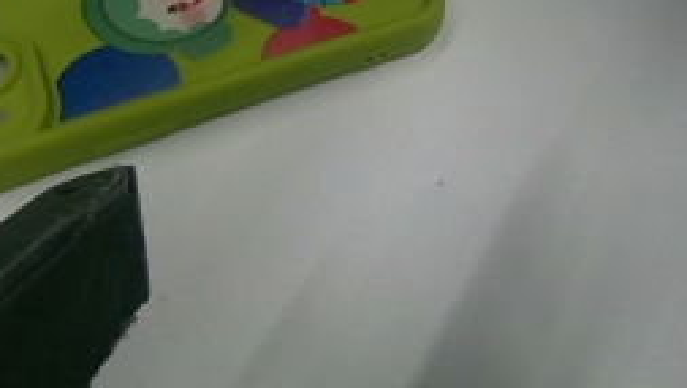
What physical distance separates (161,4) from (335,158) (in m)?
0.06

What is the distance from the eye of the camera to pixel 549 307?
0.465 ft

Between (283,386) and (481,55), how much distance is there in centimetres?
10.8

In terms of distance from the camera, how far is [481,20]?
180mm

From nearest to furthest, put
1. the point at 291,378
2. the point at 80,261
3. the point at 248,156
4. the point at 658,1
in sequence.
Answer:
the point at 80,261, the point at 291,378, the point at 248,156, the point at 658,1

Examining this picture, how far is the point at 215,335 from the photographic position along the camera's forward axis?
136 mm

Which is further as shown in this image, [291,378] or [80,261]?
[291,378]

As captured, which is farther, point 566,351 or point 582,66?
point 582,66

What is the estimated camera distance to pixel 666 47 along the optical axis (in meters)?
0.18

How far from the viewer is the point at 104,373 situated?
131 millimetres

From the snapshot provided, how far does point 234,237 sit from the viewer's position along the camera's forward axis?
5.74 inches

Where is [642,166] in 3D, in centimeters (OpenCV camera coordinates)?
(8.4, -0.8, 16.0)

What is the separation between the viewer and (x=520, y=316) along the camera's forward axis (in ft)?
0.46

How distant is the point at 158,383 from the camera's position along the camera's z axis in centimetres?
13.1

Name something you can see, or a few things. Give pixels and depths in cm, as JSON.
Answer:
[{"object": "case", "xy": [145, 28], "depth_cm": 15.8}]

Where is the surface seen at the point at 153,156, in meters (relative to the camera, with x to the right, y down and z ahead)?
(-0.048, -0.010, 0.154)

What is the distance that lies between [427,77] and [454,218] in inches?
1.75

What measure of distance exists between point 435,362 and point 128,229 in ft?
0.26
